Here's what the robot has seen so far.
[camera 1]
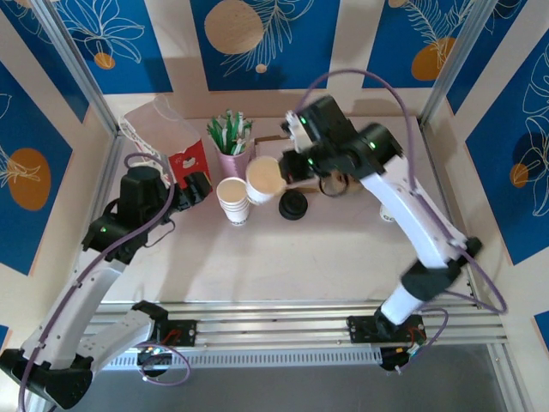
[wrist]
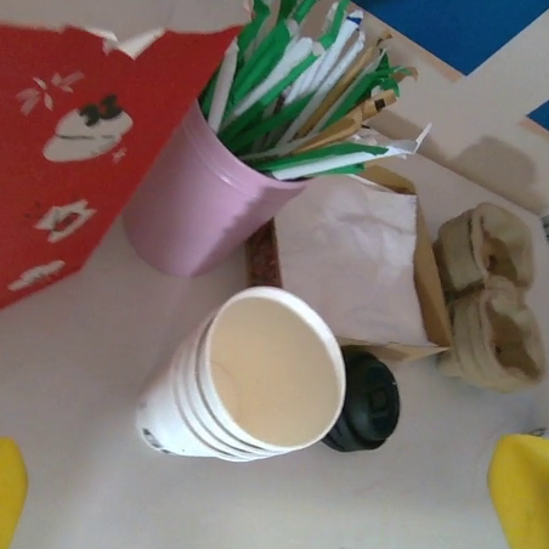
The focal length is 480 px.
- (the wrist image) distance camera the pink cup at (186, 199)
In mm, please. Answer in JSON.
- {"value_mm": 343}
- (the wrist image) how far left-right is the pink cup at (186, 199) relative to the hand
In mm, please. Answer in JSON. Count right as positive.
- {"right_mm": -48}
